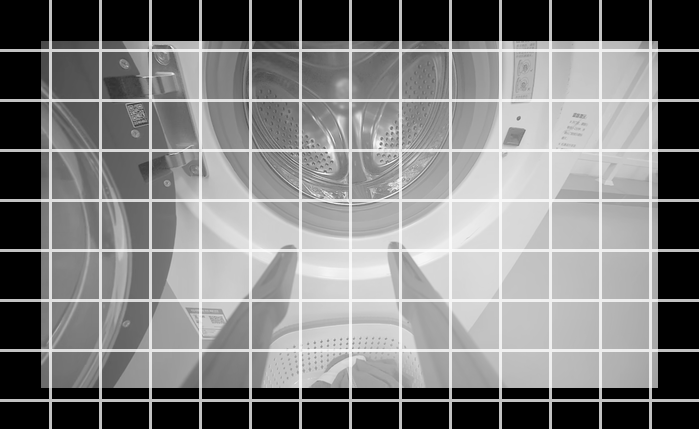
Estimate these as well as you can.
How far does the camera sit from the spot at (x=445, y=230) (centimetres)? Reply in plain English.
Along the camera's viewing axis, the spot at (x=445, y=230) is 35.4 cm out.
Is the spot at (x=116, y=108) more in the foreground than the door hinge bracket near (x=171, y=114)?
Yes
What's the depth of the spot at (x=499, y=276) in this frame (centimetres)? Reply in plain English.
The camera sees the spot at (x=499, y=276) at a depth of 40.3 cm.
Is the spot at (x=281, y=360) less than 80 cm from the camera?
Yes
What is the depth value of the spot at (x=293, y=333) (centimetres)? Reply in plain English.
The spot at (x=293, y=333) appears at a camera distance of 39.4 cm.
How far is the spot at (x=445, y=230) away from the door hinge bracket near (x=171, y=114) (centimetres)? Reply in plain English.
From the spot at (x=445, y=230) to the door hinge bracket near (x=171, y=114) it is 36.5 cm.
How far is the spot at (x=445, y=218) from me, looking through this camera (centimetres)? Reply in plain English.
In this image, the depth of the spot at (x=445, y=218) is roughly 34.5 cm.
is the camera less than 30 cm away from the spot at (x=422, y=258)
No
